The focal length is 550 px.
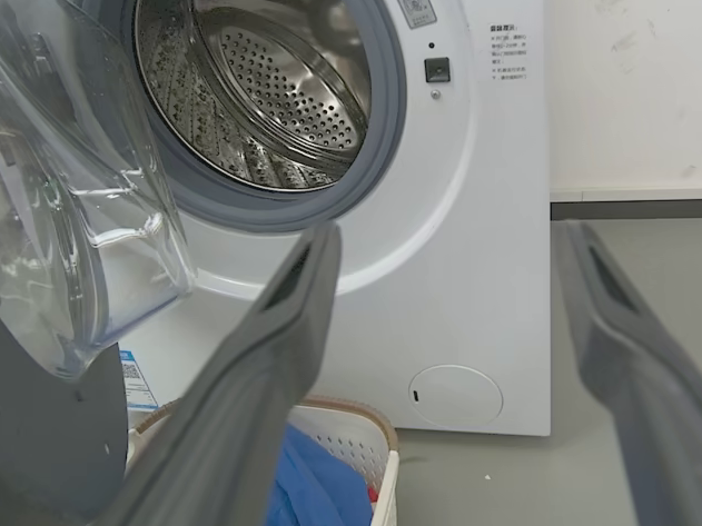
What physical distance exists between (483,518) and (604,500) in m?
0.141

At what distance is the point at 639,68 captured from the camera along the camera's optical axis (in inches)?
36.11

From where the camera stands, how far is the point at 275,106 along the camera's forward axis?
0.958 meters

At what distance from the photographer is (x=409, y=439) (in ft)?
2.452

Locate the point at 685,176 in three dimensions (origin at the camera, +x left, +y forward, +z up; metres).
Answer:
(-0.664, 0.995, 0.170)

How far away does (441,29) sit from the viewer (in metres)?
0.450

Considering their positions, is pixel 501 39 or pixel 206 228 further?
pixel 206 228

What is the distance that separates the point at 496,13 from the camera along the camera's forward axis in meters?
0.413

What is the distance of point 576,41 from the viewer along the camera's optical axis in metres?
0.928

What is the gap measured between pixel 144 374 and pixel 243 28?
550 millimetres

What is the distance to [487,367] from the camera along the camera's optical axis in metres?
0.626

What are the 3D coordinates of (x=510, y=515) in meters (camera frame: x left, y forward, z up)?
(-0.181, 0.633, -0.288)

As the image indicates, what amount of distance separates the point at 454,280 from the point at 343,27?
0.491 meters

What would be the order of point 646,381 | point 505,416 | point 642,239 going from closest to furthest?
point 646,381 < point 505,416 < point 642,239

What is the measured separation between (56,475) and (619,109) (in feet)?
3.338

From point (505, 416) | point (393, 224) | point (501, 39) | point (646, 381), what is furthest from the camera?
point (505, 416)

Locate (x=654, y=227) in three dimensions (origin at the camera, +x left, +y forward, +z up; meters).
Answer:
(-0.624, 1.051, 0.071)

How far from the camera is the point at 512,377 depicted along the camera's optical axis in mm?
625

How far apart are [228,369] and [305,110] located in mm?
907

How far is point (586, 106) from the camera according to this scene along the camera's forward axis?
3.229ft

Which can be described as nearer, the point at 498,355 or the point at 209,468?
the point at 209,468

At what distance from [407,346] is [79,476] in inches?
15.04

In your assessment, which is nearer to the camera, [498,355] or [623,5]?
[498,355]
